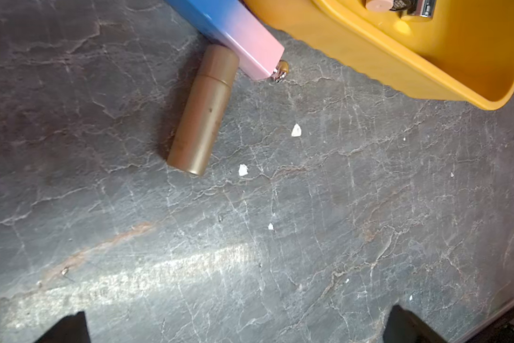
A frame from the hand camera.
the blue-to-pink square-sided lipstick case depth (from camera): 16.1cm
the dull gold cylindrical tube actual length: 6.4cm
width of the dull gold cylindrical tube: 2.0cm
